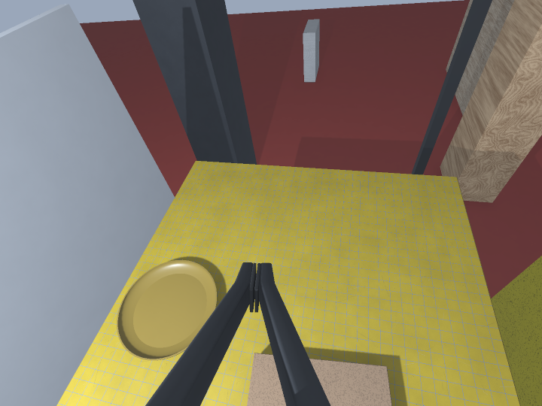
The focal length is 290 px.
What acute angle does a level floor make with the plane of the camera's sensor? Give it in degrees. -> 41
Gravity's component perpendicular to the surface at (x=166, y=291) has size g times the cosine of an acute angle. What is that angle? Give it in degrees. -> 0
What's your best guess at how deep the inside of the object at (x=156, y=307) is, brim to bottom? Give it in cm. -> 1.3
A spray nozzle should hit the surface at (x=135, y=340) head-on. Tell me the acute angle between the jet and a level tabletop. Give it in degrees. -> 69
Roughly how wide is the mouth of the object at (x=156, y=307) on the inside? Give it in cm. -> 15.9
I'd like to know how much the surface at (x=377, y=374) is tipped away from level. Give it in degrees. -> 0
